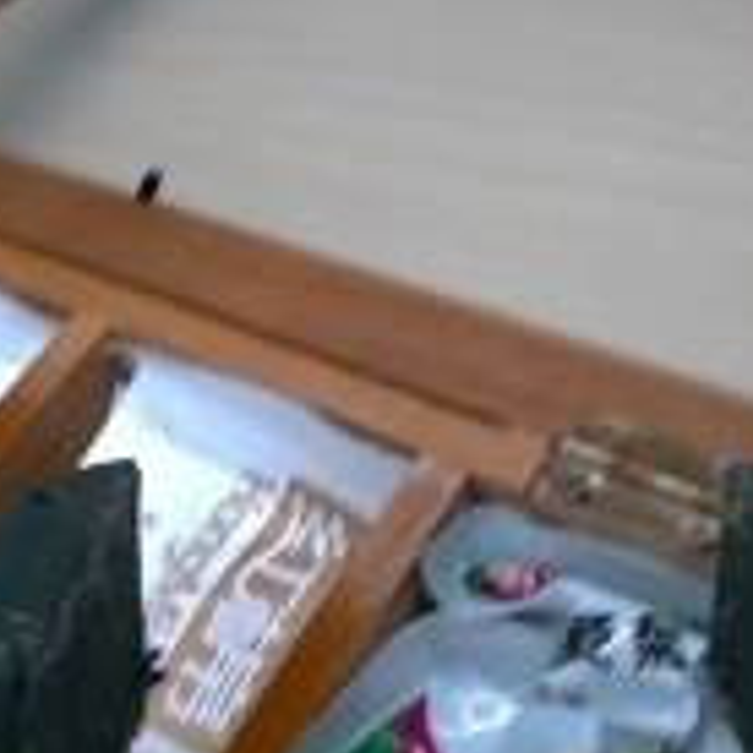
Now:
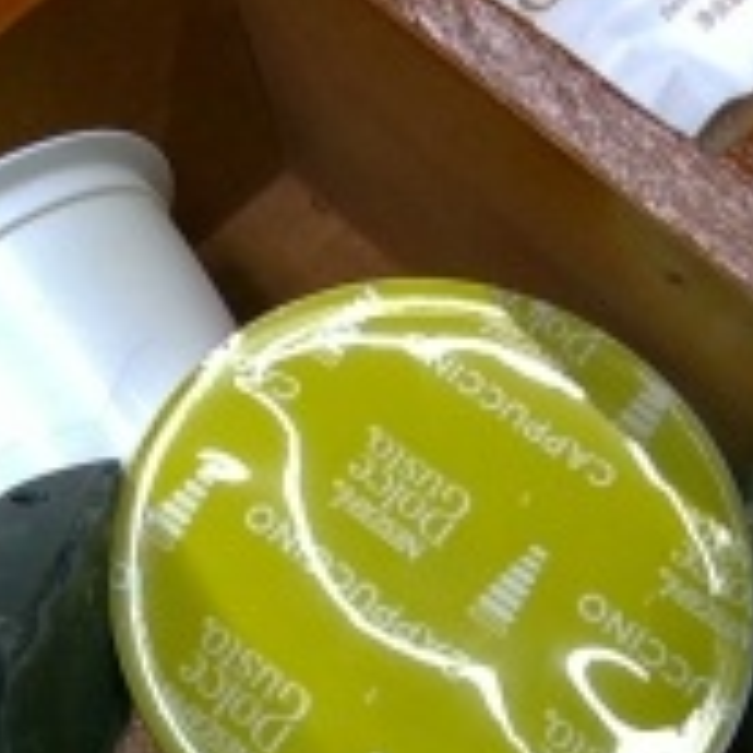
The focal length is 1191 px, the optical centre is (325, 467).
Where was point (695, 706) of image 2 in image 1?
out of view
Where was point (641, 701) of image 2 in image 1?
out of view
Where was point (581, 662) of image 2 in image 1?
out of view
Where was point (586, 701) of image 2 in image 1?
out of view
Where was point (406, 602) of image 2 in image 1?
out of view
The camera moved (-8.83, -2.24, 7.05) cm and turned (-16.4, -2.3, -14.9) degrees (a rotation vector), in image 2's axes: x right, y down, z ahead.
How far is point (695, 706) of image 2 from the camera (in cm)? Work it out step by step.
Same point in image 1: out of view, so can't triangulate
Depth by eye ~ 8.1 cm
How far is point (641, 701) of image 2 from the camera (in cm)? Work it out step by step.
Same point in image 1: out of view, so can't triangulate
Depth by eye ~ 8.1 cm
